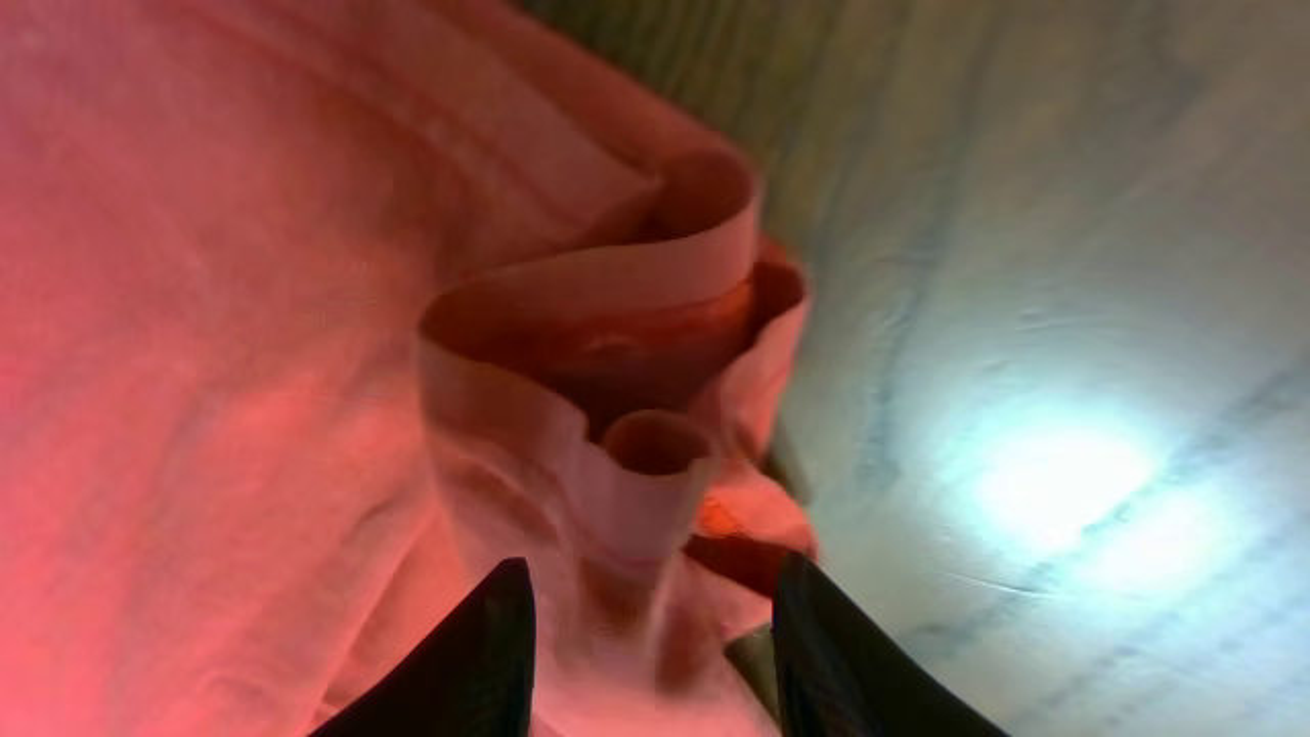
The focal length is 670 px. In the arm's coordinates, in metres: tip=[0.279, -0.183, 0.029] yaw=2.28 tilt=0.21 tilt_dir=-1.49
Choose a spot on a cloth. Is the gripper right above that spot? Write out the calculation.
Cloth: pixel (316, 175)
Spot straight below the gripper: (661, 560)
Error right in the picture: about -0.072 m
Error up in the picture: about 0.059 m
Picture right, in the arm's axes = (cos(yaw), sin(yaw)) = (cos(2.28), sin(2.28)) = (-0.651, 0.759)
Picture up, in the arm's axes = (-sin(yaw), cos(yaw)) = (-0.759, -0.651)
Move = error right * picture right + error up * picture up = -0.072 * (-0.651, 0.759) + 0.059 * (-0.759, -0.651) = (0.002, -0.093) m
Target = tip + move = (0.279, -0.183) + (0.002, -0.093) = (0.281, -0.276) m
Distance to move = sqrt(0.002^2 + (-0.093)^2) = 0.093 m
Lined up (within 0.02 m)? 0.093 >= 0.02, so no
